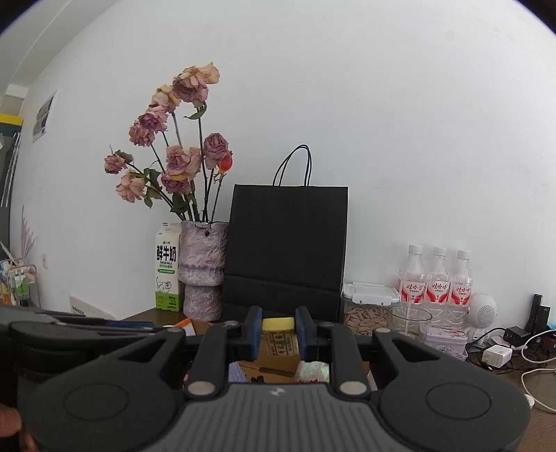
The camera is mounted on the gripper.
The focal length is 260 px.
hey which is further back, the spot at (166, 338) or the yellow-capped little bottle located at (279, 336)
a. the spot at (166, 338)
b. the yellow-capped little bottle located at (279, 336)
b
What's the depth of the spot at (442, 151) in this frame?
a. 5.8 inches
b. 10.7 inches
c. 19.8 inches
c
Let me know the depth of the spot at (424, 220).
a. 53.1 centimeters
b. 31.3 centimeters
a
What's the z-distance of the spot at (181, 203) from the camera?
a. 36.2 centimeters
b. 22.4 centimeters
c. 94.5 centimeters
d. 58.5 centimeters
d
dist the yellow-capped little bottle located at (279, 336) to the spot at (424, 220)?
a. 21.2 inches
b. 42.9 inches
a
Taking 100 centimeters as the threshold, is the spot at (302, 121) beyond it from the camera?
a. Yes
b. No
b
